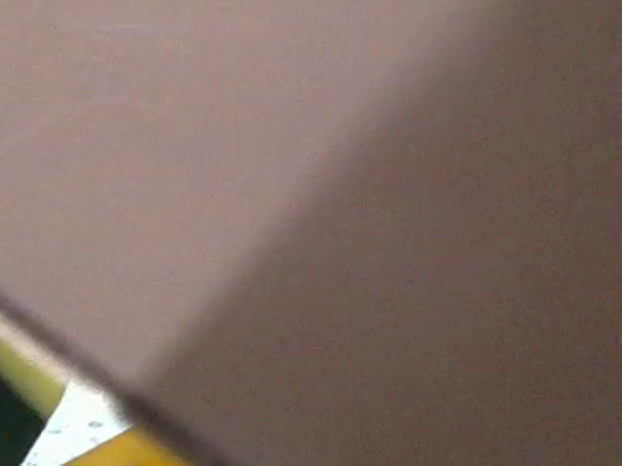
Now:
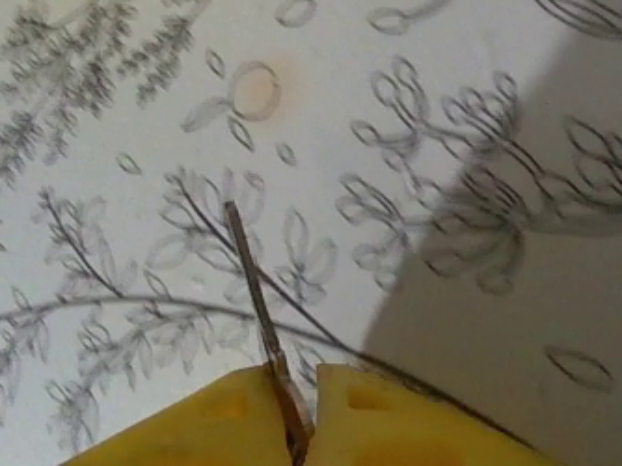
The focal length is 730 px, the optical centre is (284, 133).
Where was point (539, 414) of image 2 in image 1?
out of view
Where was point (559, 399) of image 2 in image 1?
out of view
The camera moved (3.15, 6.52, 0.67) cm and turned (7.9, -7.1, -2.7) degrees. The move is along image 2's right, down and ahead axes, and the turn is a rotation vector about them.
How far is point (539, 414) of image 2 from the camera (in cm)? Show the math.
In image 1: out of view, so can't triangulate
Estimated depth ≈ 8.3 cm
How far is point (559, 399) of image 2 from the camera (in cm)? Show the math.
In image 1: out of view, so can't triangulate
Estimated depth ≈ 8.2 cm
